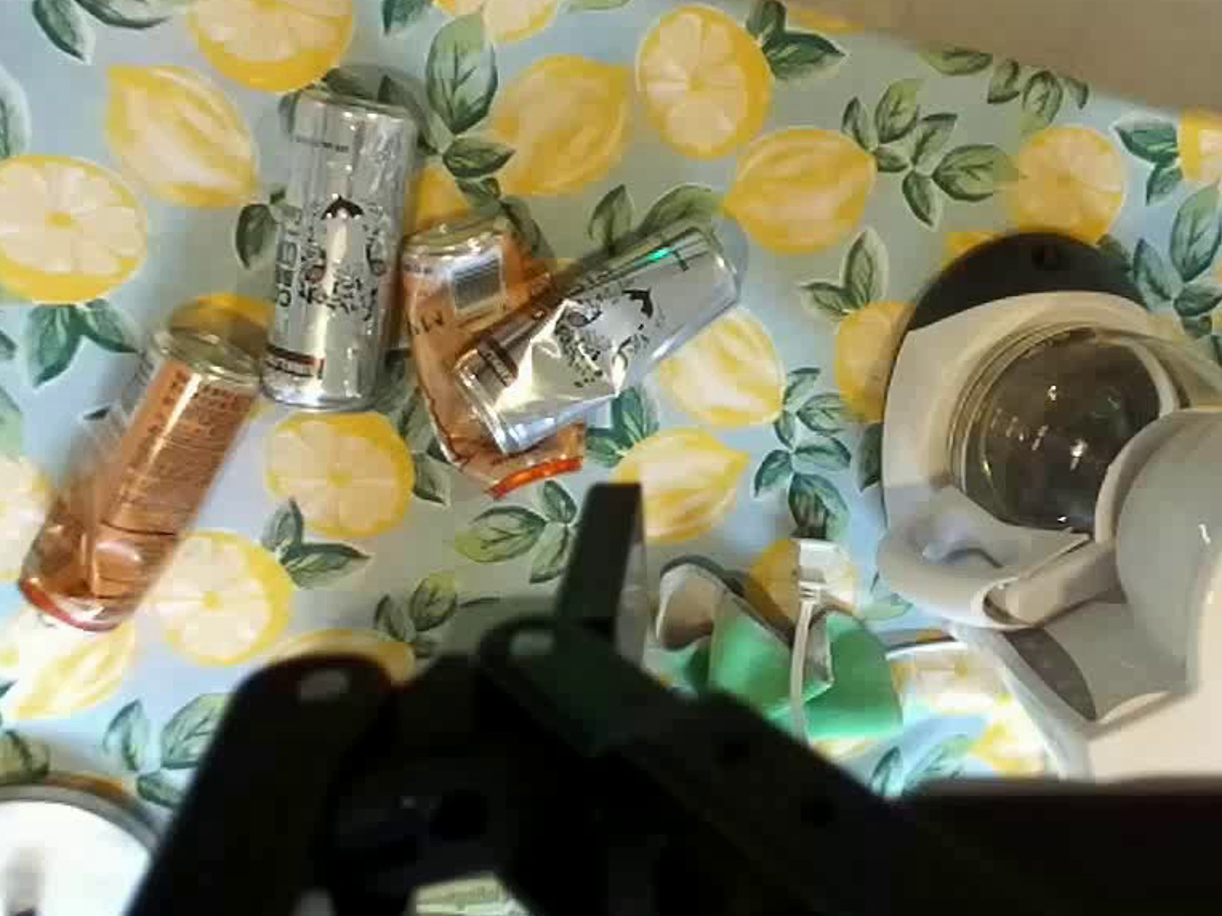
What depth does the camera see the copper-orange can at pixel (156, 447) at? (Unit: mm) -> Roughly 571 millimeters.
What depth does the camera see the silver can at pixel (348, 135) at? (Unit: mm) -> Roughly 565 millimeters.
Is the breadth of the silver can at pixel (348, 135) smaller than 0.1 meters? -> Yes.
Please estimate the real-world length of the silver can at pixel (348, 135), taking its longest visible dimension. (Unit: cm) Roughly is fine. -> Roughly 15 centimeters.
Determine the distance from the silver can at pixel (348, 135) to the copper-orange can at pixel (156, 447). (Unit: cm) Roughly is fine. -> About 18 centimeters apart.
